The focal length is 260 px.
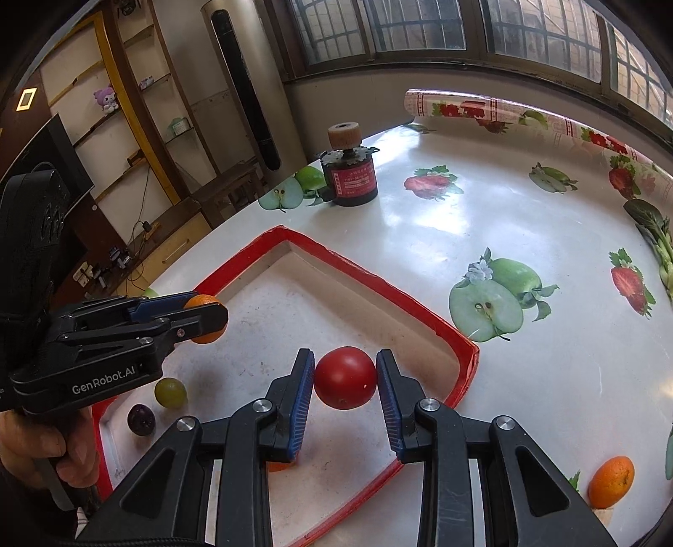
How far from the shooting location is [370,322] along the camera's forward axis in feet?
0.601

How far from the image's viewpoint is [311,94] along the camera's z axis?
4.769ft

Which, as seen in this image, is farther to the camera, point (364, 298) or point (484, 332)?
point (364, 298)

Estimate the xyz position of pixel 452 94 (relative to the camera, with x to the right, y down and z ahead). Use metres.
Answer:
(0.178, -0.319, 0.304)

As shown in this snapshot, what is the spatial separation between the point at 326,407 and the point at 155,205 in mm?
2100

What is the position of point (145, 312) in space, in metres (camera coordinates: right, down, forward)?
(-0.139, 0.015, 0.142)

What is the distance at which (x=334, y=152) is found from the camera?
269 mm

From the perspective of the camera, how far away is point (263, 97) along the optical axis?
51.96 inches

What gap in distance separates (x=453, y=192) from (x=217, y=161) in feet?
6.462

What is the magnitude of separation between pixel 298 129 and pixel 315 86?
0.468 m

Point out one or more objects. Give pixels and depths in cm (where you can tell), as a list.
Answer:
- red tomato [345, 377]: 10.8 cm
- dark purple grape [141, 419]: 14.2 cm
- small orange [278, 465]

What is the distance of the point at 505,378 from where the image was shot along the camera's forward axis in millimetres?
136

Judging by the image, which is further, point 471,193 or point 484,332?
point 471,193

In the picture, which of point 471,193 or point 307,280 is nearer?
point 307,280

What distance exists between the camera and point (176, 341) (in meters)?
0.121

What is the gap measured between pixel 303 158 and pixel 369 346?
200.9 centimetres

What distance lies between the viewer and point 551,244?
0.191 meters

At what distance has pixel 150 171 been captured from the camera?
4.440ft
